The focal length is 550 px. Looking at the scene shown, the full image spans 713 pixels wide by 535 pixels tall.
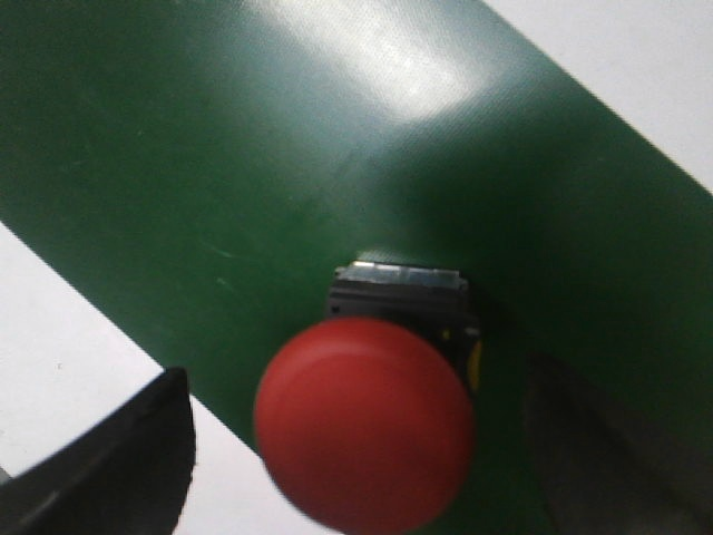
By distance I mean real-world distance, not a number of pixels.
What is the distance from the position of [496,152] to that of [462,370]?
6.1 centimetres

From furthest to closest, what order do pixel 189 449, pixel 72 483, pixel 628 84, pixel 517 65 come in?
pixel 628 84, pixel 517 65, pixel 189 449, pixel 72 483

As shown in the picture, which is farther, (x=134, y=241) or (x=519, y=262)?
(x=134, y=241)

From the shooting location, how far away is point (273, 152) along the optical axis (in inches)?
6.62

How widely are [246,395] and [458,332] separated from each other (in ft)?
0.257

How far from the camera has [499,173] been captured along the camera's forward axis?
15.3cm

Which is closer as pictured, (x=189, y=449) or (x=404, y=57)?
(x=189, y=449)

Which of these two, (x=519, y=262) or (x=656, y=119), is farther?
(x=656, y=119)

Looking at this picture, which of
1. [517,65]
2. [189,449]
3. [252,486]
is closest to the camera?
[189,449]

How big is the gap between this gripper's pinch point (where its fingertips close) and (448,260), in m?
0.058

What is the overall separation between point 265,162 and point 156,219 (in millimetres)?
42

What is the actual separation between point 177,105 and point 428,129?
0.258 feet

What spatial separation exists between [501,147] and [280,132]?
2.58 inches

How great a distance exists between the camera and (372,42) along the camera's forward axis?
157mm

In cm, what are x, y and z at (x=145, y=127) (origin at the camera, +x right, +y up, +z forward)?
(-6.6, 4.0, 17.6)

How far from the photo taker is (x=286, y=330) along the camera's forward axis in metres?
0.174

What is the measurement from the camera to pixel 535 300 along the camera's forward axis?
156mm

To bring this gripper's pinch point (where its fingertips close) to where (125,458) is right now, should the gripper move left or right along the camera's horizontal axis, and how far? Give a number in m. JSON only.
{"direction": "left", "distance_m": 0.037}

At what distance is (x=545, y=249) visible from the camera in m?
0.153

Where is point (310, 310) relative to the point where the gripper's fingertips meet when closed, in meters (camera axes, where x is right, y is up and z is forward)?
(-0.016, 0.015, 0.054)

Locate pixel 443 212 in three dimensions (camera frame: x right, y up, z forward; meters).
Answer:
(0.026, 0.012, 0.159)

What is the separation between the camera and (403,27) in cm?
15.5

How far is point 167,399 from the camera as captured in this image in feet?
0.323

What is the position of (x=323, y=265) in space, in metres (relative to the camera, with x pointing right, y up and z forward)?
(-0.009, -0.003, 0.169)

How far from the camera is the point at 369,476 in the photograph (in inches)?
4.12

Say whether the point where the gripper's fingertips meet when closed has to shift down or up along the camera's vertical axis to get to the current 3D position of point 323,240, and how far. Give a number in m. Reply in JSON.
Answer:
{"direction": "up", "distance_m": 0.036}

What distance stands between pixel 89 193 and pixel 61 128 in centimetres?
2.3
